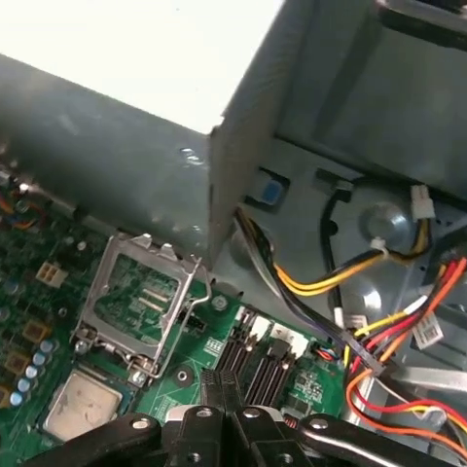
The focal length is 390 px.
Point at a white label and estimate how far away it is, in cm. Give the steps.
Pixel: (427, 331)
Opposite edges: (414, 337), (439, 325)
Size in pixels = √((439 − 414)² + (337 − 325)²) = 28 px
Actual size ≈ 1.3 cm
Distance = focal length × actual size ÷ size in pixels = 390 × 1.3 ÷ 28 = 18.1 cm
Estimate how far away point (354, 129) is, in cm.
20.6
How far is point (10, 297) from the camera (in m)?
0.217
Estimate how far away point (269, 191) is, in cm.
23.8
